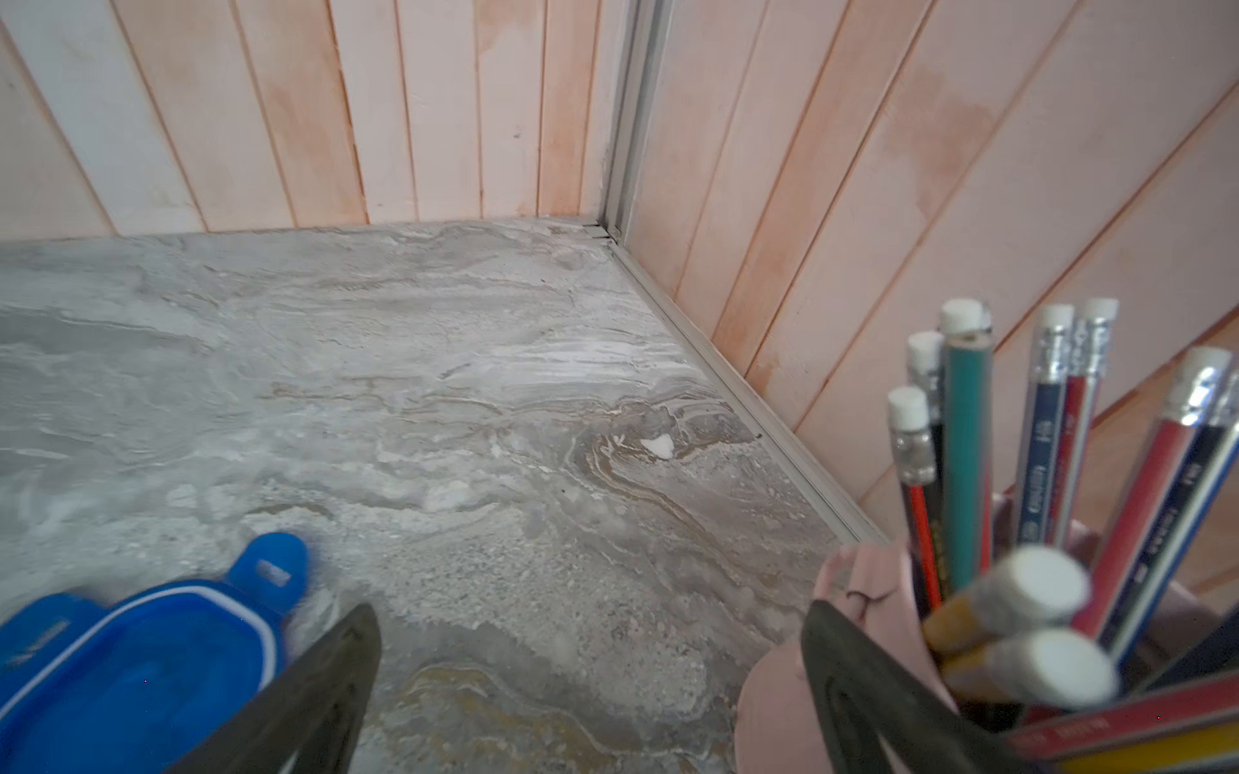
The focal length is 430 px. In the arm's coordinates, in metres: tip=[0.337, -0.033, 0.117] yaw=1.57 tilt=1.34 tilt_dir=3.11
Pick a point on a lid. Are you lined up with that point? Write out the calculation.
Lid: pixel (135, 669)
Where the gripper would land, going straight down: (565, 756)
Error right in the image ≈ -0.167 m
Error up in the image ≈ 0.019 m
Image right, in the arm's axes = (cos(yaw), sin(yaw)) = (cos(1.57), sin(1.57)) = (0.001, 1.000)
Image up, in the arm's axes = (-sin(yaw), cos(yaw)) = (-1.000, 0.001)
Move = error right × image right + error up × image up = -0.167 × (0.001, 1.000) + 0.019 × (-1.000, 0.001) = (-0.019, -0.167) m
Goal = tip + move = (0.337, -0.033) + (-0.019, -0.167) = (0.318, -0.200) m
Length of the move = √((-0.019)² + (-0.167)²) = 0.168 m
Lined up (within 0.02 m)? 0.168 ≥ 0.02, so no
